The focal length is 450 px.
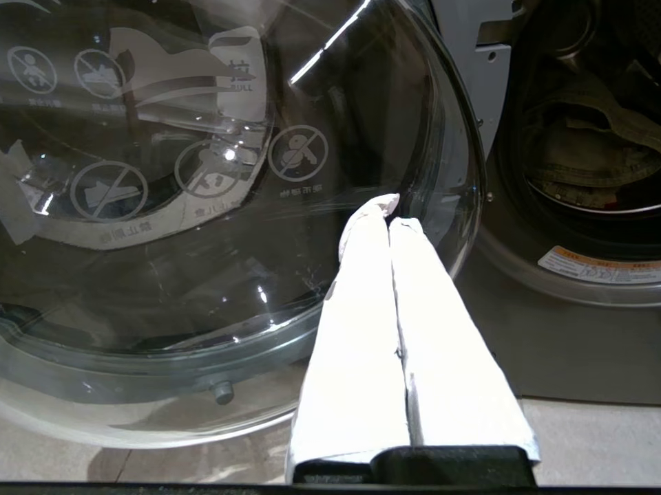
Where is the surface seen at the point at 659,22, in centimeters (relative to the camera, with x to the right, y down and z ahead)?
(62.9, -43.2, 83.0)

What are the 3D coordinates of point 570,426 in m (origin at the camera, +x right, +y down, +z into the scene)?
(0.433, 0.325, 0.782)

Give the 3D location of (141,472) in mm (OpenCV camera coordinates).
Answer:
(-308, 367, 722)

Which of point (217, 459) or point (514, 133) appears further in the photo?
point (217, 459)

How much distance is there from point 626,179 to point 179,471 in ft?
2.76

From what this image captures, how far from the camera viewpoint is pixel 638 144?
2.028ft

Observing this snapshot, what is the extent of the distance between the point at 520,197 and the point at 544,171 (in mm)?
186

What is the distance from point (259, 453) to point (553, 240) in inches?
22.72

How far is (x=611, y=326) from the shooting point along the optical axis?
654 millimetres

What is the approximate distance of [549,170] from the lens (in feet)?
2.30

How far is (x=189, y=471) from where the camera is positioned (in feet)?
2.38

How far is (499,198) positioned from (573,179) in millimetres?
212

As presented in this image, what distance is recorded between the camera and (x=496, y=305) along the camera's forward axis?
25.66 inches

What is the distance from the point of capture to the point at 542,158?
0.71 meters

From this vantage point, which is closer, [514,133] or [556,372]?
[514,133]

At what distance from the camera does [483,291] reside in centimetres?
63.7

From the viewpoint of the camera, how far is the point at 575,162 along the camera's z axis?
68.5 centimetres

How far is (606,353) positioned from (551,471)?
0.723ft

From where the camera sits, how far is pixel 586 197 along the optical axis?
0.69 m

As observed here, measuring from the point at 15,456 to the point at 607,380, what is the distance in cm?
100.3
